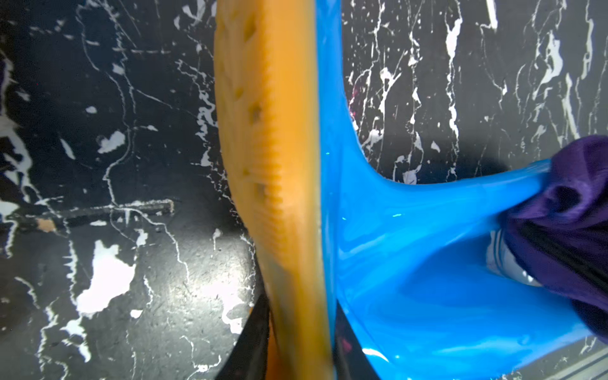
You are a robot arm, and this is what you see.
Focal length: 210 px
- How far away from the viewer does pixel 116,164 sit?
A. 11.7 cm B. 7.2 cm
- A.
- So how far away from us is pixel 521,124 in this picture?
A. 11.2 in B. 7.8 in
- B.
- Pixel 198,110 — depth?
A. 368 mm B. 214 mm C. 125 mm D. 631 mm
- C.
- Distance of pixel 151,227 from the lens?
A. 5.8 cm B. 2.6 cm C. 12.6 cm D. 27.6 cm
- C.
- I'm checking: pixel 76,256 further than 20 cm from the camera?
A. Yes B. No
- B.
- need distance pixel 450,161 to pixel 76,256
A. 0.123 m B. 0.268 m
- B.
